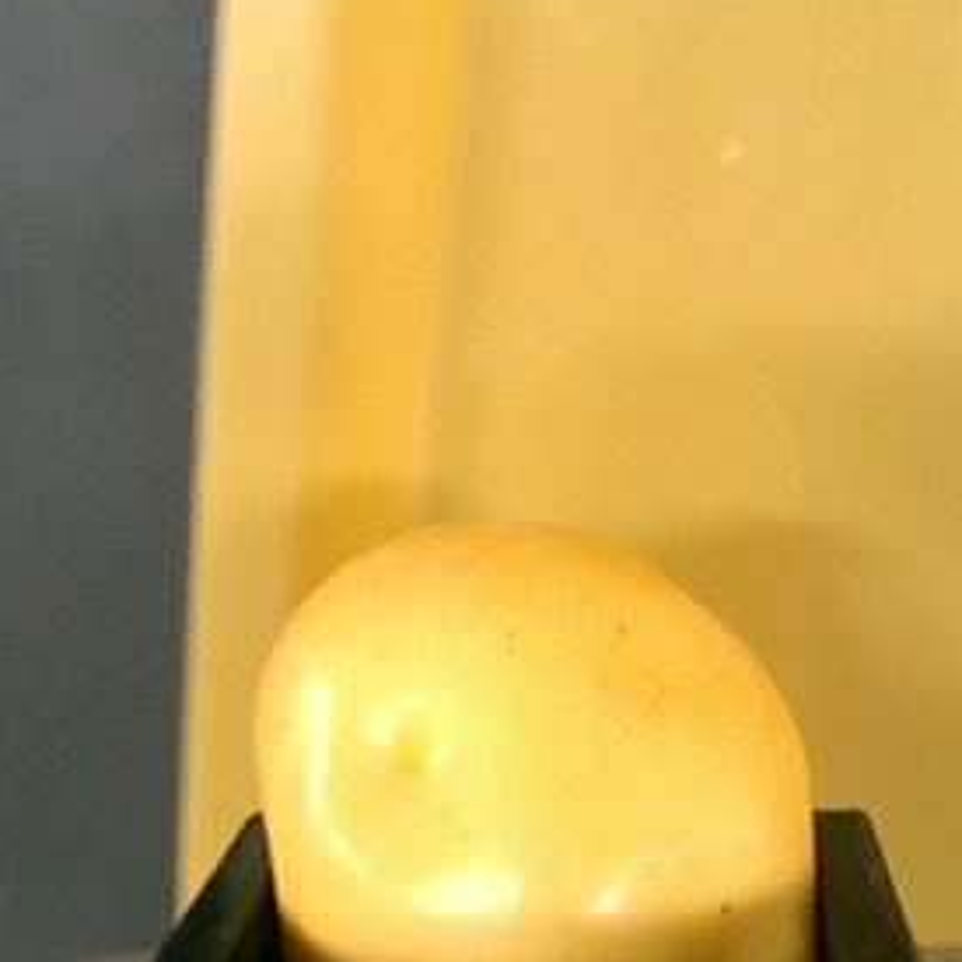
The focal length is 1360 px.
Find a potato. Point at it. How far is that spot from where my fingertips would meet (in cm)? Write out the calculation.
Where the fingertips would meet: pixel (562, 937), depth ≈ 16.4 cm
Potato: pixel (526, 848), depth ≈ 12.5 cm
Ahead = object depth − fingertip depth = 12.5 − 16.4 = -3.9 cm
Right of the fingertips ≈ -0.1 cm
Down from the fingertips ≈ -2.3 cm
Straight-line distance = √(ahead² + right² + down²) = √((-3.9)² + (-0.1)² + (-2.3)²) = 4.5 cm
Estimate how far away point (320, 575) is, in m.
0.188
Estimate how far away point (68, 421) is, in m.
0.210
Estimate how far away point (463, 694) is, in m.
0.132
